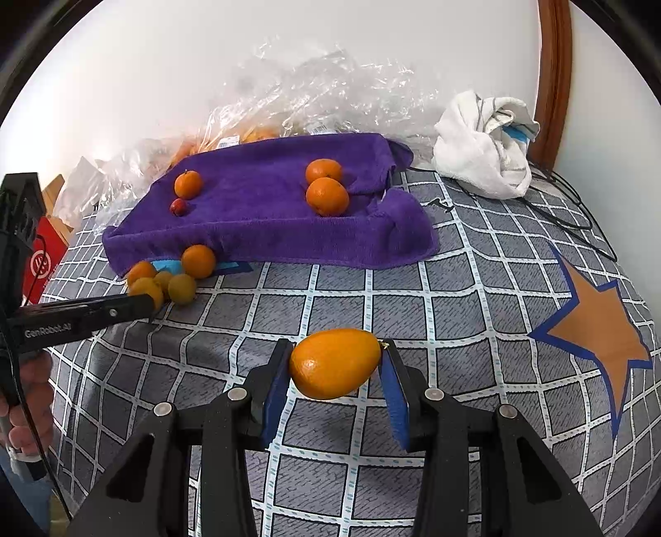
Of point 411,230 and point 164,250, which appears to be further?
point 164,250

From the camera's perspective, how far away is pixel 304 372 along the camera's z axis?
0.323ft

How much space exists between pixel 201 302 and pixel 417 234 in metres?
0.19

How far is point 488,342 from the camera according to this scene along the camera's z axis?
142 mm

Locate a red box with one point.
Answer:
(41, 256)

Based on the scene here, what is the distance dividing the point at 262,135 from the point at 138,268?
0.31m

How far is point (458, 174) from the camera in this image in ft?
0.80

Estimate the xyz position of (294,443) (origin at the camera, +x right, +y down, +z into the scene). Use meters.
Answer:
(-0.022, 0.090, 0.119)

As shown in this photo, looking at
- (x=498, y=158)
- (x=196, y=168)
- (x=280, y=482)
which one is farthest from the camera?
(x=196, y=168)

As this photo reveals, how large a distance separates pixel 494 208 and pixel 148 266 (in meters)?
0.38

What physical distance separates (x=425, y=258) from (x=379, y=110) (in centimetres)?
31.3

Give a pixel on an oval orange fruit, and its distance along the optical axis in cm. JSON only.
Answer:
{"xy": [335, 364], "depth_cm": 10.0}

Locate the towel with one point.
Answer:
(265, 215)

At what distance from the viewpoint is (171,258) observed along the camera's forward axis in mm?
221

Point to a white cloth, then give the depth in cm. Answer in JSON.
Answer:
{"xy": [483, 145], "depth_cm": 21.5}

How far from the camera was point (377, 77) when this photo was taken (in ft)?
1.03

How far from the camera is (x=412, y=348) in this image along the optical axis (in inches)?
6.06

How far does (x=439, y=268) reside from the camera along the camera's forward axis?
0.19 metres

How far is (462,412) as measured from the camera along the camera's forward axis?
6.5 cm

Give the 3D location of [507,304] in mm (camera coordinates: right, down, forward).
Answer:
(129, 17, 158)

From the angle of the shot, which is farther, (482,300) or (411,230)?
(411,230)
